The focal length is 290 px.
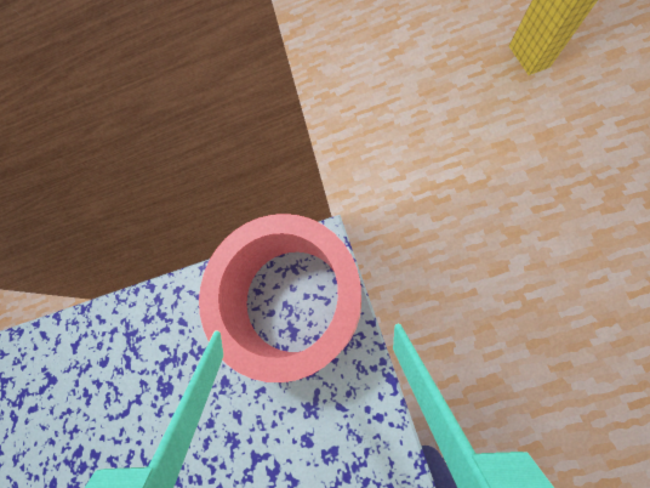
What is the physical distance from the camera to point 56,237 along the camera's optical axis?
678mm

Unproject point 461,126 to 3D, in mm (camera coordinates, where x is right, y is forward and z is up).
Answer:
(523, 1194, 451)

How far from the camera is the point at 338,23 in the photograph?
1424 millimetres

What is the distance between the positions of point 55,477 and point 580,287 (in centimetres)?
127.7

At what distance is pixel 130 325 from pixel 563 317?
1.175m

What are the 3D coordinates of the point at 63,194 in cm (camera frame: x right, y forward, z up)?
(-53.0, 56.0, 9.8)

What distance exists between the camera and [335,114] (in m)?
1.284

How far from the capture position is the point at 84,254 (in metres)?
0.790

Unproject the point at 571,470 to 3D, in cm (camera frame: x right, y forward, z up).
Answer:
(68.7, 85.1, -63.8)

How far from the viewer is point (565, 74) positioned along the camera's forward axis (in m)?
1.201

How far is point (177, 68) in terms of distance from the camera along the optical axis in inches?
16.31

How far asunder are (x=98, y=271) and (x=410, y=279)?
3.454 ft

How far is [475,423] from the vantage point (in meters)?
0.907

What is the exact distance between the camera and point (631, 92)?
1148 mm

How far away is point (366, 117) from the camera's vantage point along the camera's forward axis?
4.136ft
